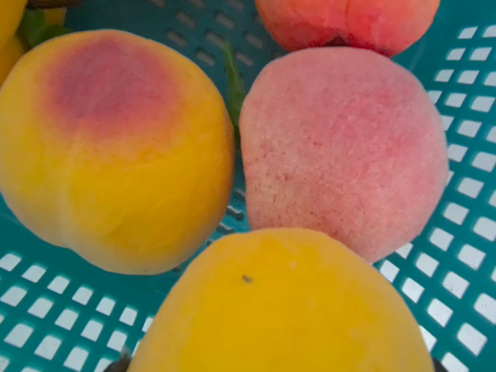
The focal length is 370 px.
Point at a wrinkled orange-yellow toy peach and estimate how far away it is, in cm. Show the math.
Pixel: (109, 133)
Edge pixels: (65, 246), (165, 46)
Apparent size = sqrt((165 - 65)^2 + (246 - 46)^2) = 224 px
Actual size ≈ 6.5 cm
Depth = focal length * actual size / apparent size = 370 * 6.5 / 224 = 10.7 cm
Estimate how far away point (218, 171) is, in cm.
11.5
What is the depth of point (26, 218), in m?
0.11
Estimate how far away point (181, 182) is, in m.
0.11
